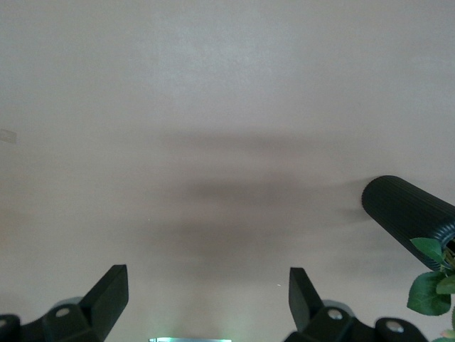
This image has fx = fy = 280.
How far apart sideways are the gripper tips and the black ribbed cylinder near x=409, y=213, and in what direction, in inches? 12 in right
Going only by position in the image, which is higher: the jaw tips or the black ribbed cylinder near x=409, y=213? the black ribbed cylinder near x=409, y=213
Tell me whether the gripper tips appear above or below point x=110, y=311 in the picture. above
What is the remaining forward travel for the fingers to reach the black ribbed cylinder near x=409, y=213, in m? 0.26 m
